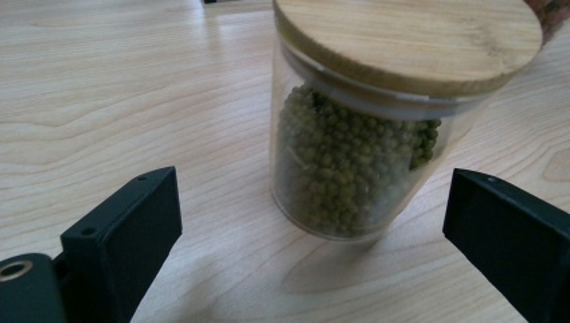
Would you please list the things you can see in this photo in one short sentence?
I can see a lidded clear jar of small green balls, two dark gripper fingers, a pale woodgrain surface, and part of a reddish-brown item at the right edge.
what is distance between the surface at x=34, y=236 and the wooden lid @ x=410, y=41
15.3 cm
I need to know which is nearer the camera, the surface at x=121, y=288 or the surface at x=340, y=236.
the surface at x=121, y=288
Looking at this photo, what's the depth of the wooden lid @ x=410, y=41?
6.4 cm
I'd like the distance from the camera to the surface at x=34, y=236.
11.9 cm
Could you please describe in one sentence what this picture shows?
A clear jar partly filled with small round green items and topped with a wooden lid stands on a pale woodgrain surface, with a gripper's dark fingers on either side.
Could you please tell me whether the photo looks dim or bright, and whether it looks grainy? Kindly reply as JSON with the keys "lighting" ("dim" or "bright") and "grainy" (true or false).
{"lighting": "dim", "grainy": true}
